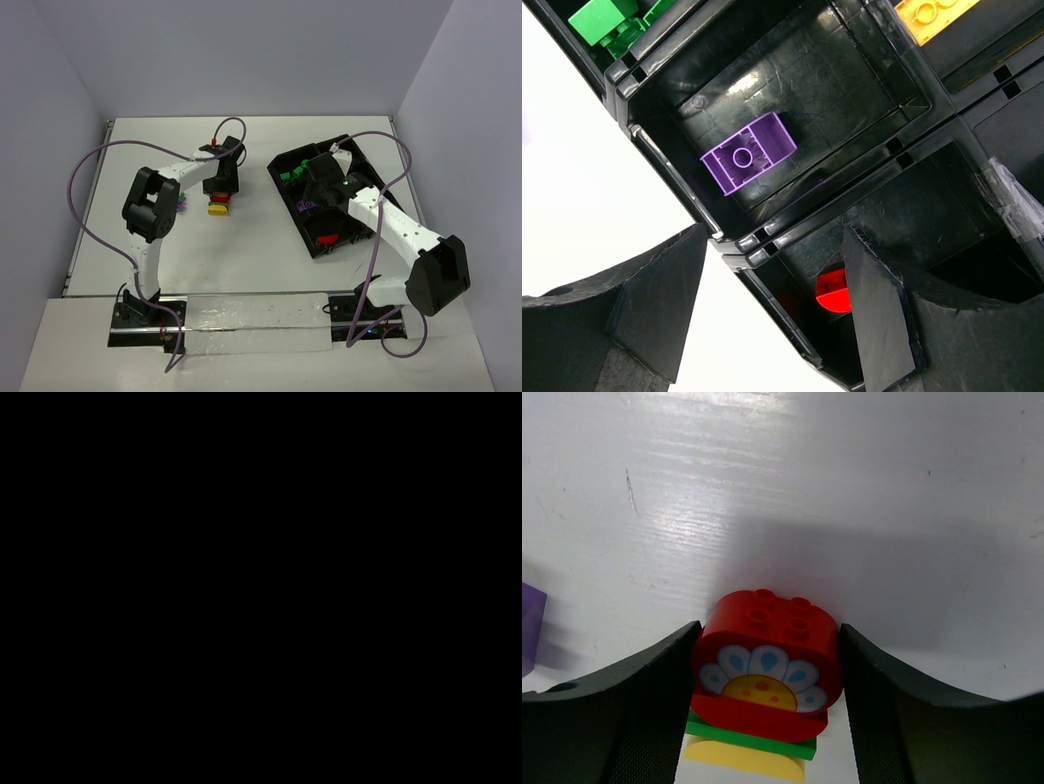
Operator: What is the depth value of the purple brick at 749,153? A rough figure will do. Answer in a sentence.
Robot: The camera depth at the purple brick at 749,153 is 9 inches.
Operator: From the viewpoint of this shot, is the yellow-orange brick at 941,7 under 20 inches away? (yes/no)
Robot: yes
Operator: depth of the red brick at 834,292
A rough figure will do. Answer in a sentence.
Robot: The distance between the lens and the red brick at 834,292 is 10 inches.
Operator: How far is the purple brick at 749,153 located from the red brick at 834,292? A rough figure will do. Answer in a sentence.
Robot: The red brick at 834,292 lies at a distance from the purple brick at 749,153 of about 5 inches.
